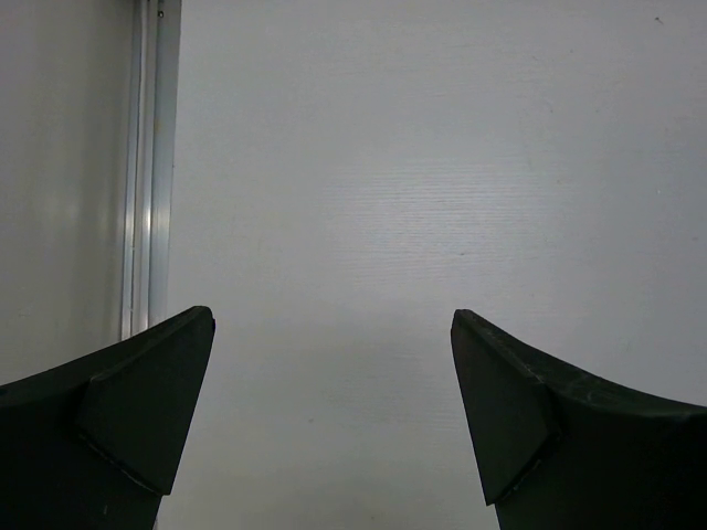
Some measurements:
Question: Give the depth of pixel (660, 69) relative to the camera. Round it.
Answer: 42 cm

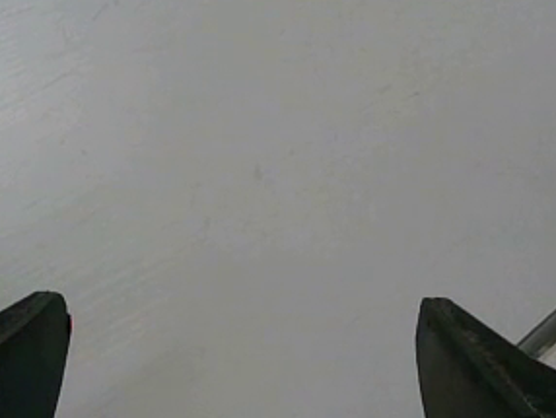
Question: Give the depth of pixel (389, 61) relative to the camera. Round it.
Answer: 46 cm

